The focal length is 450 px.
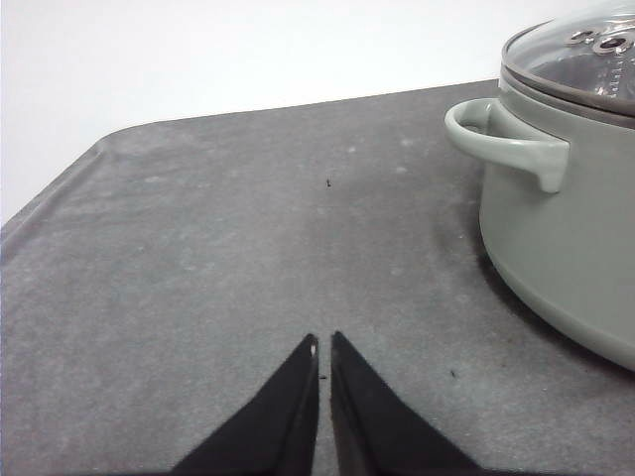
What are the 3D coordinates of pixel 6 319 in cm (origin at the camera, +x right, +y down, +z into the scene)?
(-24.7, 6.3, 34.4)

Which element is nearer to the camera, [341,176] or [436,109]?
[341,176]

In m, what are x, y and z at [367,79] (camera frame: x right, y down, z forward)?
(0.059, -0.248, 0.712)

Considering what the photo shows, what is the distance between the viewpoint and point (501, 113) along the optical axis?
0.242m

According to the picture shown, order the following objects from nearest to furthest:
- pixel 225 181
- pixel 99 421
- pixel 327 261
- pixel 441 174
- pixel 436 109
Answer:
pixel 99 421, pixel 327 261, pixel 441 174, pixel 225 181, pixel 436 109

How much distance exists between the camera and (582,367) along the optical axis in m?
0.247

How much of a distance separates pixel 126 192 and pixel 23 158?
1.170ft

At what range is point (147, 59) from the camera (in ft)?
2.263

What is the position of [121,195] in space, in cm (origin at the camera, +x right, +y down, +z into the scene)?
(-23.7, -4.7, 51.3)

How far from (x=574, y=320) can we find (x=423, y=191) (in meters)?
0.226

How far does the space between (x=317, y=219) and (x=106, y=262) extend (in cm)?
18.9

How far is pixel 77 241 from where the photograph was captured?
43.5cm

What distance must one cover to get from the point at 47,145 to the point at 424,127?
607mm

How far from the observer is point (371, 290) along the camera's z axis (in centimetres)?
32.2

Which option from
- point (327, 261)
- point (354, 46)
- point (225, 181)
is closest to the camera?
point (327, 261)

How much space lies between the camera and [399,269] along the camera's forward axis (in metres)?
0.339

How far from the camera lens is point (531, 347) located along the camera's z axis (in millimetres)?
263

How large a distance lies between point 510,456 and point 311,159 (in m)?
0.395

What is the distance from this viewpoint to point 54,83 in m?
0.702

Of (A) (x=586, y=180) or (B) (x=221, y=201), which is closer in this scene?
(A) (x=586, y=180)

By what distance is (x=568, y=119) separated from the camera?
0.196 m

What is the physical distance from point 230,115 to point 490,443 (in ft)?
2.119

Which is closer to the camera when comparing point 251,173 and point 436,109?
point 251,173
